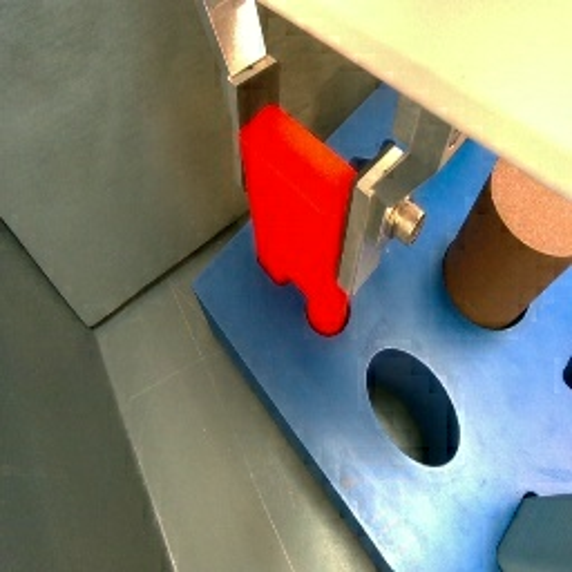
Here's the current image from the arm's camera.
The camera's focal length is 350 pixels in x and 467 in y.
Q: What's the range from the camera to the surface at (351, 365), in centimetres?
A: 16.3 centimetres
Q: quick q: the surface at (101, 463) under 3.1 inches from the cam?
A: no
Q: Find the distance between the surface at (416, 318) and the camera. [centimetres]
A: 17.0 centimetres
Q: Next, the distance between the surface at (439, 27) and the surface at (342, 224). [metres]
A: 0.062 metres
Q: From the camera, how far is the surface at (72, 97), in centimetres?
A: 19.9 centimetres
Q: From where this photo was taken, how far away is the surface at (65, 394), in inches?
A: 7.1 inches
